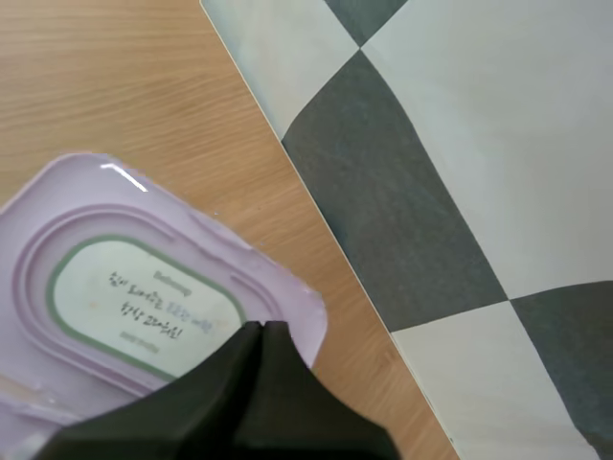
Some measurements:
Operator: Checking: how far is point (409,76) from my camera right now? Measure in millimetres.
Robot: 186
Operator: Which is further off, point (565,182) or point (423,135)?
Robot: point (423,135)
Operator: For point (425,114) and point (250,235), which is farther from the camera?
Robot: point (250,235)
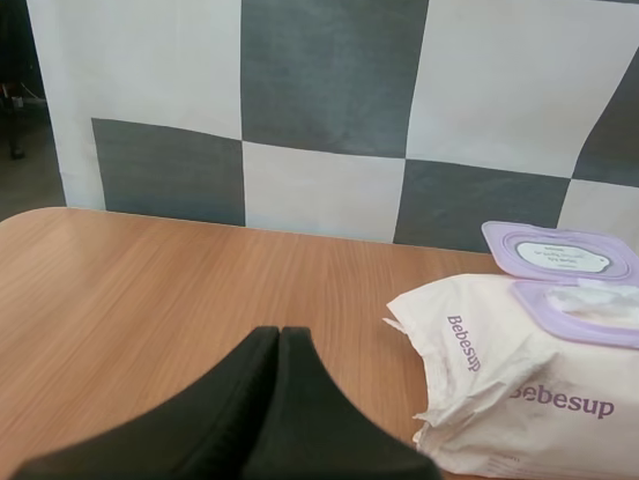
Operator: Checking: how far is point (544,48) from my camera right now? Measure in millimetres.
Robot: 339
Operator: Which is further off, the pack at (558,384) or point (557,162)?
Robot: point (557,162)
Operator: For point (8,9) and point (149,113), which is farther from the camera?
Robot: point (8,9)
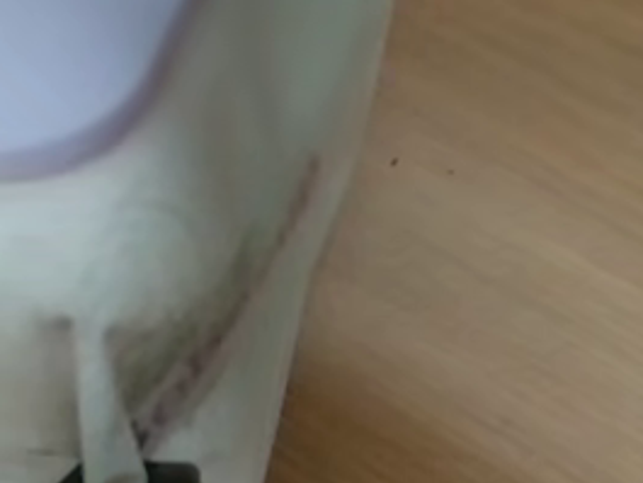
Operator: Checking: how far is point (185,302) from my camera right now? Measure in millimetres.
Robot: 116
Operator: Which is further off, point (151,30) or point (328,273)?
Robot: point (328,273)
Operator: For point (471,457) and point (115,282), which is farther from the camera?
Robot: point (471,457)
